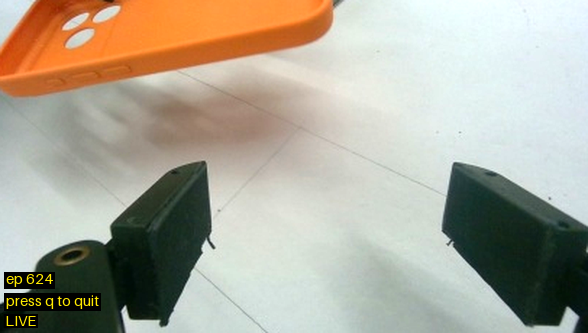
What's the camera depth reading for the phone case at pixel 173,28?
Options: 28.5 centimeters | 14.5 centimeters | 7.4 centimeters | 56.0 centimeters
14.5 centimeters
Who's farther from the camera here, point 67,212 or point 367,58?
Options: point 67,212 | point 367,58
point 367,58
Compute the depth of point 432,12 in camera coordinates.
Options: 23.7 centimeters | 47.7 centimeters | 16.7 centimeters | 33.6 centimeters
23.7 centimeters
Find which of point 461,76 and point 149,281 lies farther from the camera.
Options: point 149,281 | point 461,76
point 461,76
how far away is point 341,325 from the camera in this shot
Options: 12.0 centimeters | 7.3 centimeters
12.0 centimeters
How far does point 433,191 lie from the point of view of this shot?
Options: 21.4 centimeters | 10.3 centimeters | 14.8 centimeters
14.8 centimeters
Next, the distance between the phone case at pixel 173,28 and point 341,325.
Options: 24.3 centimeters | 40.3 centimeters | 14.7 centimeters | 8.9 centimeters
14.7 centimeters
